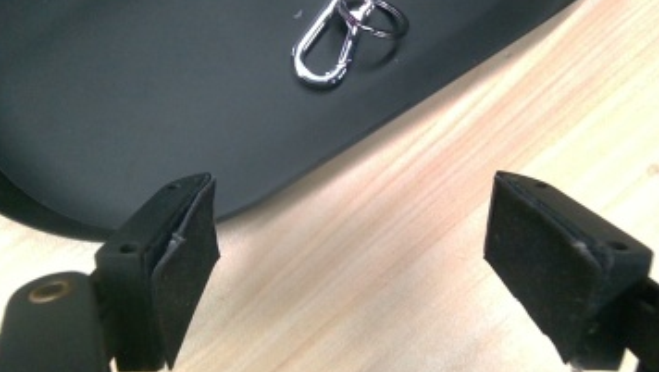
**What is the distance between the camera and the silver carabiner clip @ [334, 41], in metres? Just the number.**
0.168

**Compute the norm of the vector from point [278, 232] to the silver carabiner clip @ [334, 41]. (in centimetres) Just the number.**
8.3

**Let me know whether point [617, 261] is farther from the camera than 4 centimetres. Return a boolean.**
True

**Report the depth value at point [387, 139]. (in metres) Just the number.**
0.170

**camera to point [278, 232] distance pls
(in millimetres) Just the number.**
162

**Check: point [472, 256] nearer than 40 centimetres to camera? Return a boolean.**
True

